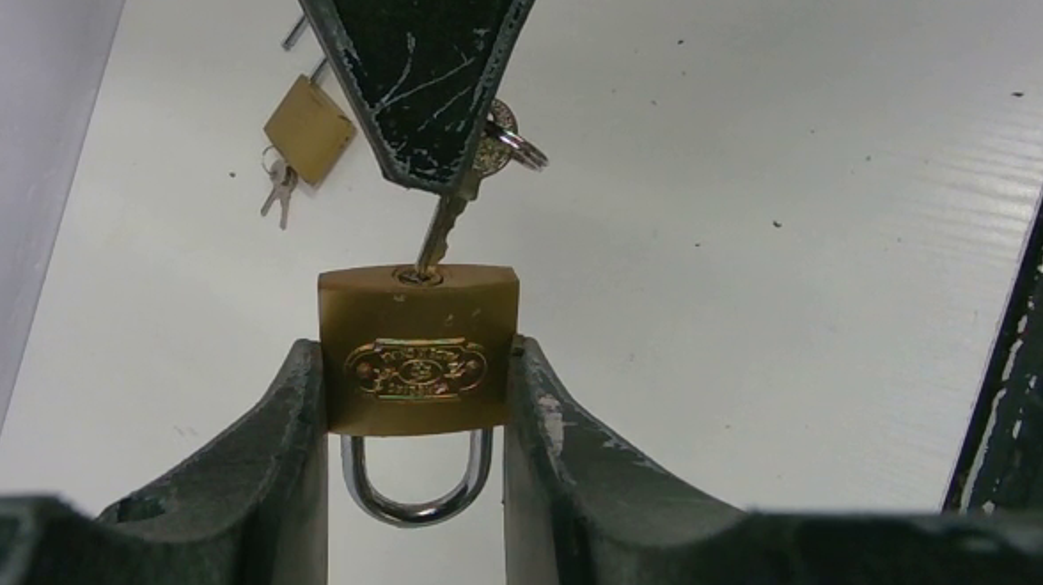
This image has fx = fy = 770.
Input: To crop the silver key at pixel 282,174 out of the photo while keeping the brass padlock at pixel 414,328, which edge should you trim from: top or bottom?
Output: top
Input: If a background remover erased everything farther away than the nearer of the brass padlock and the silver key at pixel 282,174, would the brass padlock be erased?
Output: no
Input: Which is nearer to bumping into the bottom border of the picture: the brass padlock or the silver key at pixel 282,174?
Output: the brass padlock
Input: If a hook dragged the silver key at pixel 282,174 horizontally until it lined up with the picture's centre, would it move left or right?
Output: right
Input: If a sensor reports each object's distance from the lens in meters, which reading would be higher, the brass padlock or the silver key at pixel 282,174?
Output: the silver key
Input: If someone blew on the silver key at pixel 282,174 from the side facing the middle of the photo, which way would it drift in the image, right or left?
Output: left
